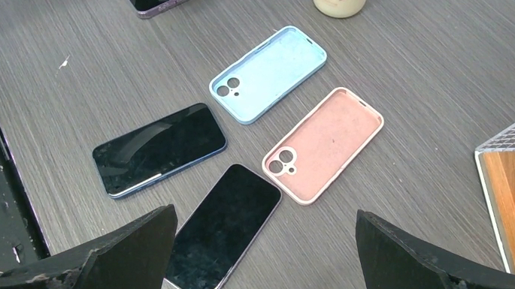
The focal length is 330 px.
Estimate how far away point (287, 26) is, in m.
0.443
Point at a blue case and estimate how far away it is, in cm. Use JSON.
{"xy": [287, 58], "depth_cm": 43.0}
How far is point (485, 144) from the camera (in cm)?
36.8
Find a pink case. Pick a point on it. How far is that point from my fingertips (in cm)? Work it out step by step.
Where the fingertips would meet: at (263, 216), depth: about 14.9 cm
Pink case: at (327, 139), depth: about 38.9 cm
Ahead = object depth - fingertip depth = 38.9 - 14.9 = 24.0 cm
Right of the fingertips: about 7.1 cm
Down from the fingertips: about -6.5 cm
Straight-line distance = sqrt(ahead^2 + right^2 + down^2) = sqrt(24.0^2 + 7.1^2 + (-6.5)^2) = 25.9 cm
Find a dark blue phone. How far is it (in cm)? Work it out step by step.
Position in the image: (154, 152)
Edges: (100, 176), (217, 123)
Apparent span = sqrt((217 - 100)^2 + (176 - 123)^2) = 128 px
Real span: about 14.6 cm
Depth = focal length * real span / apparent span = 330 * 14.6 / 128 = 37.6 cm
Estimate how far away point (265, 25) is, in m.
0.452
